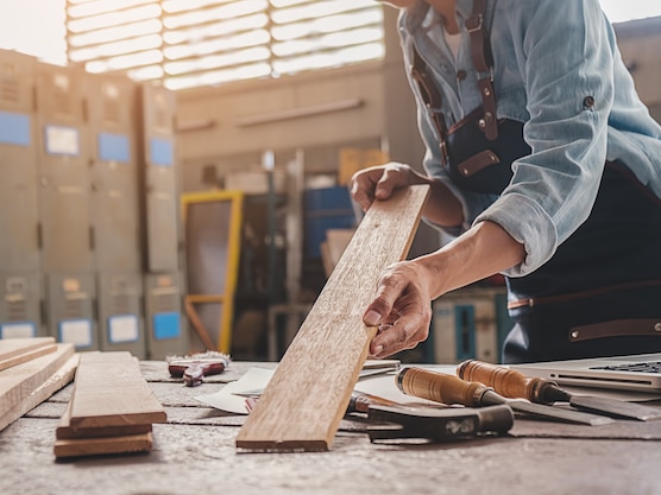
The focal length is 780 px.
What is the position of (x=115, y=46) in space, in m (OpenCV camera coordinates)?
(-2.42, -2.27, 8.83)

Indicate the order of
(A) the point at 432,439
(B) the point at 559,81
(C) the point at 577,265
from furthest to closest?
(C) the point at 577,265 → (B) the point at 559,81 → (A) the point at 432,439

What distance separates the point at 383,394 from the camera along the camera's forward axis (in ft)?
3.99

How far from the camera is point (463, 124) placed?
1643 mm

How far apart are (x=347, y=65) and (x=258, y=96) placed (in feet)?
3.65

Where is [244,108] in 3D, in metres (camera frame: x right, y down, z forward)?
(-0.93, -1.50, 8.39)

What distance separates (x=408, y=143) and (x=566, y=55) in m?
5.96

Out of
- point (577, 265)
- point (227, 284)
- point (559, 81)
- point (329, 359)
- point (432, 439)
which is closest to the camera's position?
point (432, 439)

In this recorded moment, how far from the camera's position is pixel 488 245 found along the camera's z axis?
3.92 feet

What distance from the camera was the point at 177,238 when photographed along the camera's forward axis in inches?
227

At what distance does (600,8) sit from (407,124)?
584cm

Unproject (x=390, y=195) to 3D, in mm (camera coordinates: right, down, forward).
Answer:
(126, -110, 1626)

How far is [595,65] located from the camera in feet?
4.29

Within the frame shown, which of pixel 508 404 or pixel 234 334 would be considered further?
pixel 234 334

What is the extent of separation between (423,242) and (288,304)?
1386 mm

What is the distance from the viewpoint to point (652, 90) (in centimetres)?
630

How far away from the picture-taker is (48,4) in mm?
8569

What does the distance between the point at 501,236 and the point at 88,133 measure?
4388 mm

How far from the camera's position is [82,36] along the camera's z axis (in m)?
8.92

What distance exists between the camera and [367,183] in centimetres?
167

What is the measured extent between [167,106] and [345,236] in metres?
1.90

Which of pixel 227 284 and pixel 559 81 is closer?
pixel 559 81

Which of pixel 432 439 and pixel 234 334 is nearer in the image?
pixel 432 439
